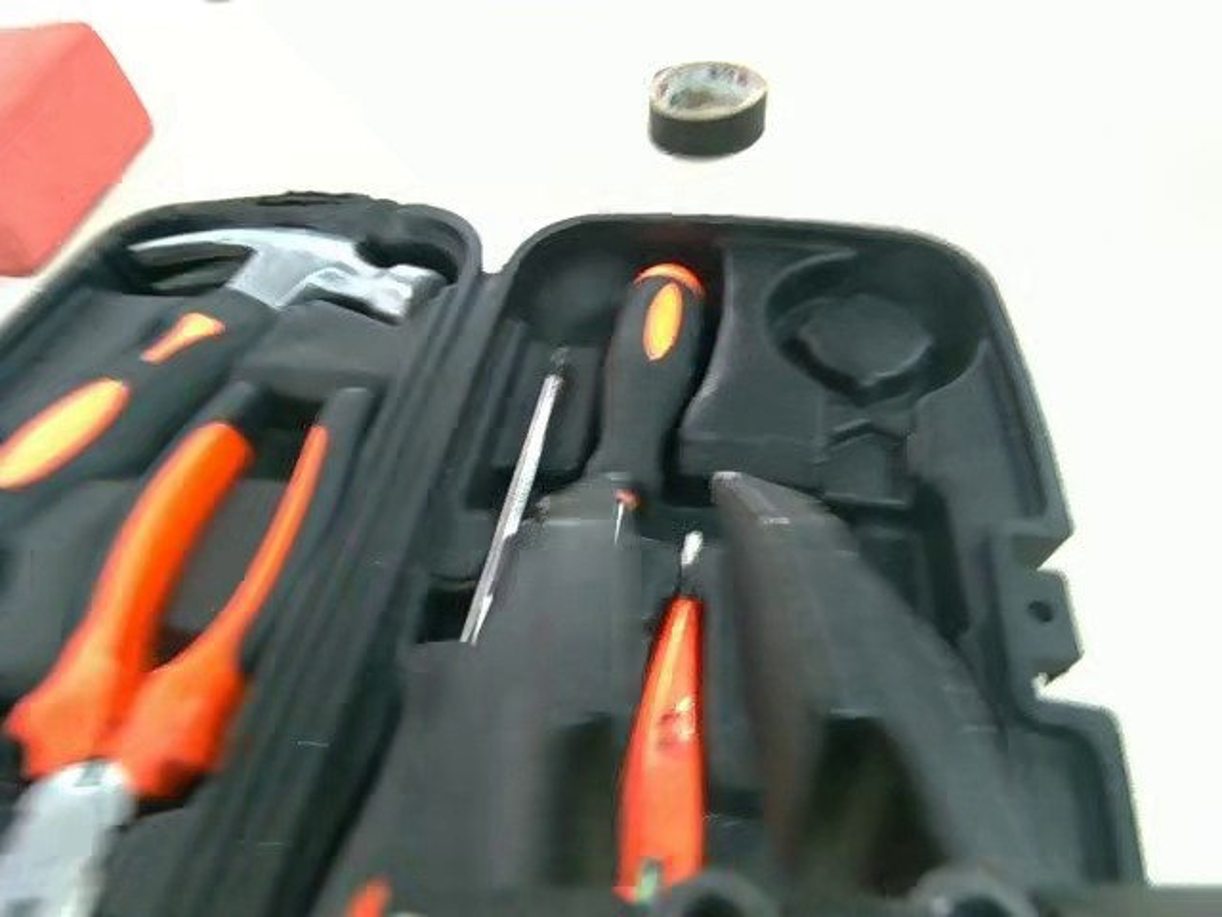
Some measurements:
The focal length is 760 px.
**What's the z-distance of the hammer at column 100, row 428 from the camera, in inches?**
7.7

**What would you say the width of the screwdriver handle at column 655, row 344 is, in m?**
0.024

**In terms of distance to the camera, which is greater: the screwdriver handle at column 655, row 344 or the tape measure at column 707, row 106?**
tape measure

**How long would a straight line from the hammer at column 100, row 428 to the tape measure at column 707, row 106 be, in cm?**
25.3

